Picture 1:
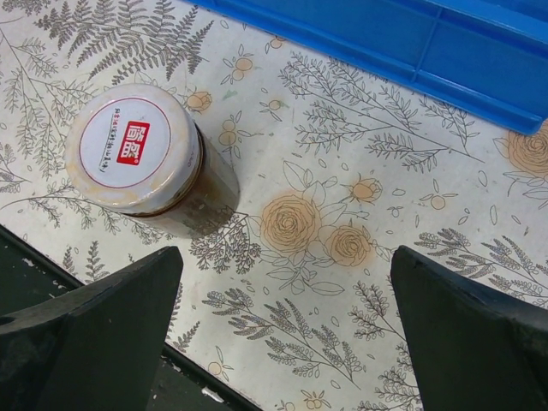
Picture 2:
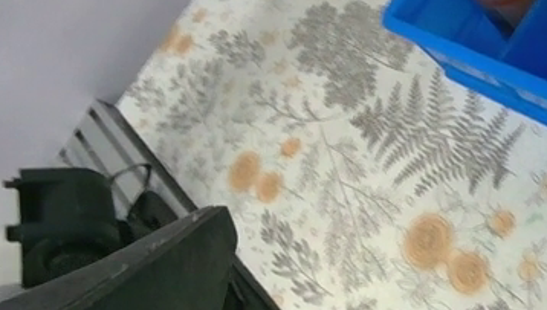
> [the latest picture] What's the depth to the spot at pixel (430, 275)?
The distance from the camera to the spot at pixel (430, 275) is 44.3 cm.
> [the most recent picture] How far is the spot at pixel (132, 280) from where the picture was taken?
Along the camera's viewing axis, the spot at pixel (132, 280) is 10.8 cm out.
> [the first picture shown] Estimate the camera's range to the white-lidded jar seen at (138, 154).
From the lens, the white-lidded jar seen at (138, 154) is about 16.8 cm away.
